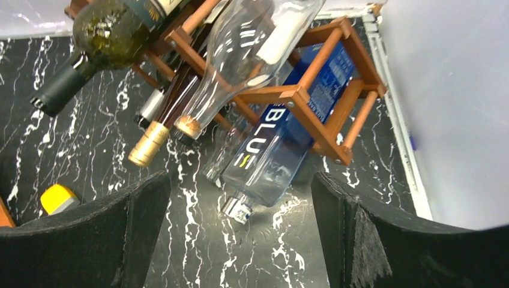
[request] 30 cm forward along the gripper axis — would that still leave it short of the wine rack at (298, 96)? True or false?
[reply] false
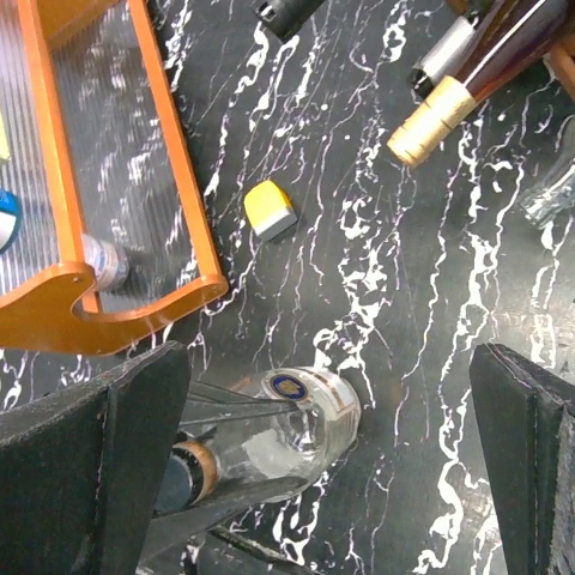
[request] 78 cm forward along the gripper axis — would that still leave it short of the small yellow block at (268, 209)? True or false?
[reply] false
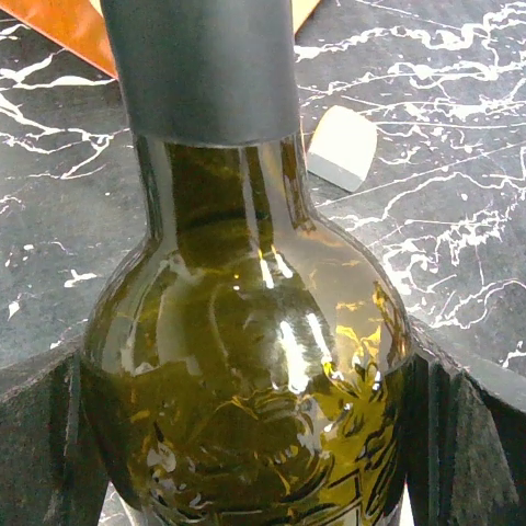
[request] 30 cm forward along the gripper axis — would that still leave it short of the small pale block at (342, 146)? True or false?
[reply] false
